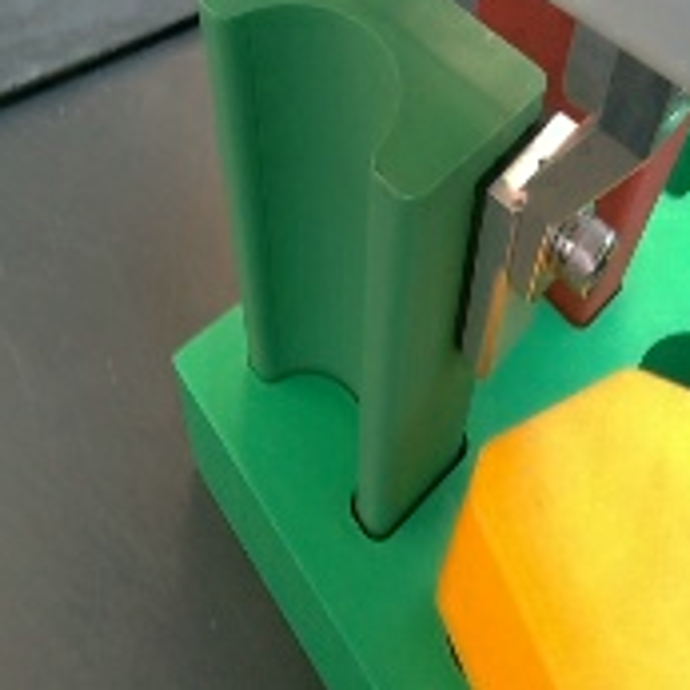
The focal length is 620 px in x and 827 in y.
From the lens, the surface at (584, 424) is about 0.124 meters away.
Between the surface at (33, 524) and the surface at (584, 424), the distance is 0.183 meters.
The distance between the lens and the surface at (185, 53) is 0.339 meters.
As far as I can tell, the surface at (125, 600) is 0.205 meters from the camera.
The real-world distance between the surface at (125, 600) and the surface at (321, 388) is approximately 0.086 meters.
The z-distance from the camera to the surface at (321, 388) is 0.186 meters.
